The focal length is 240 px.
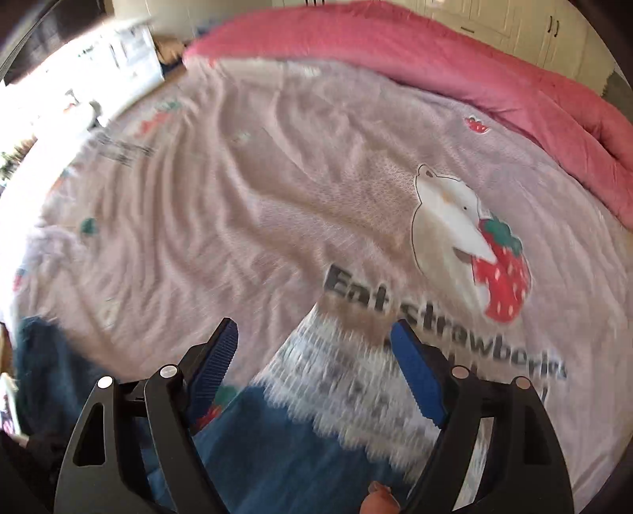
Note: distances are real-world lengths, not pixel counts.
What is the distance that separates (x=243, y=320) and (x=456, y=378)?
0.152 m

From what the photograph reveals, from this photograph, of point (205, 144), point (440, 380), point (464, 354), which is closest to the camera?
point (440, 380)

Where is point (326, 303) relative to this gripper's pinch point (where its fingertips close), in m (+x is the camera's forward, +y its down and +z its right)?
(0.050, -0.004, 0.008)

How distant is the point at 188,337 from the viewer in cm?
17.3

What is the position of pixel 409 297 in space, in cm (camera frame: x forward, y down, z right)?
(17.6, 2.9, 7.4)

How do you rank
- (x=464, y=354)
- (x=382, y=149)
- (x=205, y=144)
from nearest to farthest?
(x=464, y=354) → (x=382, y=149) → (x=205, y=144)

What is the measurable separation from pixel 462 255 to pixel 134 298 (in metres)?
0.312

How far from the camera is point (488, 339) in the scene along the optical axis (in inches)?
6.02

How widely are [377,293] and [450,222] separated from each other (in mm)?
100

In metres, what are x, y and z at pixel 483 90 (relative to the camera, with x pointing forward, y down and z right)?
(0.260, -0.292, 0.290)

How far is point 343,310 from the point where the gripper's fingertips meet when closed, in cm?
5.2

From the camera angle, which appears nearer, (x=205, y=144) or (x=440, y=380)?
(x=440, y=380)

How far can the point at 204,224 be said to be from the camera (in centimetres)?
21.8

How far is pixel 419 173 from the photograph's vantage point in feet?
0.733

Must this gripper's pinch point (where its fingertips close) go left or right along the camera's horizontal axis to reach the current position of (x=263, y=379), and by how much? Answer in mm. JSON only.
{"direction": "left", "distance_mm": 35}

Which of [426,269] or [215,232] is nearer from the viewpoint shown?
[426,269]

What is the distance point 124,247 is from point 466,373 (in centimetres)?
31.6

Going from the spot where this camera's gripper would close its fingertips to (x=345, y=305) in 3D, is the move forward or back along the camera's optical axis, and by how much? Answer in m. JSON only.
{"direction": "forward", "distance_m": 0.049}

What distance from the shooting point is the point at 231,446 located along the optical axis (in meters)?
0.120

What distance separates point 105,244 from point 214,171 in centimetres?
17.2

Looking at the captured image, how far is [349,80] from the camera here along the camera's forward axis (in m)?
0.324

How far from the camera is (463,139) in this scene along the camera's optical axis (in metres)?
0.249

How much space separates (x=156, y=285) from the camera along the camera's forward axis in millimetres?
194

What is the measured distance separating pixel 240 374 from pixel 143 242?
0.176 metres

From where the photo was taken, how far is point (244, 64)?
0.382 m

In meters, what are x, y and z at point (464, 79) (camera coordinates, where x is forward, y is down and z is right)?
(0.265, -0.309, 0.256)
